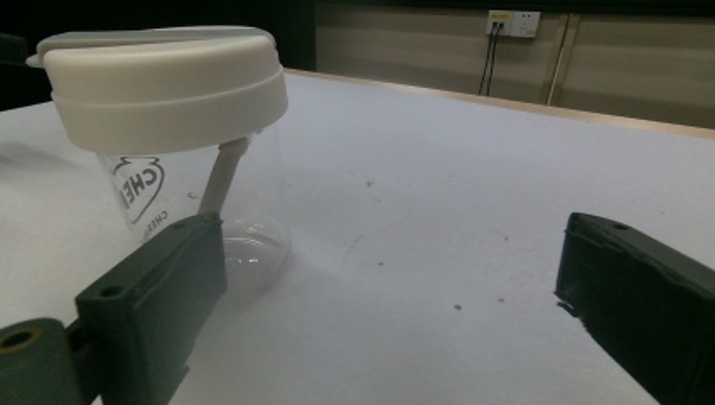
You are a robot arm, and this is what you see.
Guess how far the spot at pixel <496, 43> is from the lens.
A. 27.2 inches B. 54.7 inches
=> B.
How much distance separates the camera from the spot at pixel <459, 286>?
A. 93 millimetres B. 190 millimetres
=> B.
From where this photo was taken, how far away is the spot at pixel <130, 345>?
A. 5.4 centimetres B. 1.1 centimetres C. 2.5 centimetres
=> A.
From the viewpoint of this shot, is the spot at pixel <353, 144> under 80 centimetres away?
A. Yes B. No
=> A.
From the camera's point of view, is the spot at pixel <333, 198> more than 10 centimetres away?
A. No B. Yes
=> B.
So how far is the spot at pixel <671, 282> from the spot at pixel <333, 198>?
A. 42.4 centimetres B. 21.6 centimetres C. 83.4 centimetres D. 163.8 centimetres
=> B.
